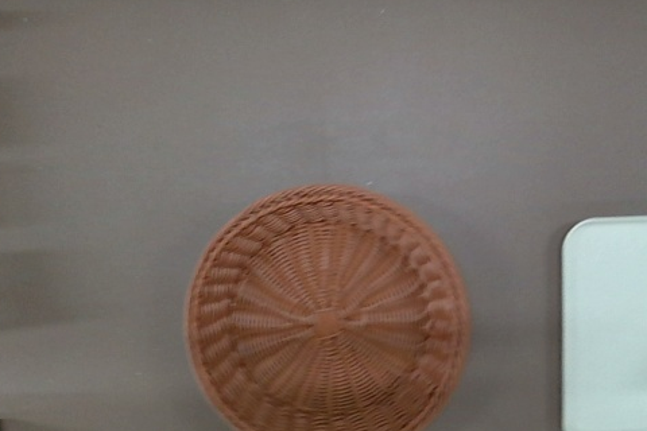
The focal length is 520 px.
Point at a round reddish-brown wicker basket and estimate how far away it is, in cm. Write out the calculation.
Pixel: (328, 315)
Opposite edges: (188, 324), (468, 324)
Apparent size = 468 - 188 = 280 px
Actual size ~ 28.8 cm
Distance from the camera = focal length * actual size / apparent size = 520 * 28.8 / 280 = 53.5 cm
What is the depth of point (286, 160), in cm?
57.5
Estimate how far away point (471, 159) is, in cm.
57.3
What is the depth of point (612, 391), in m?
0.596
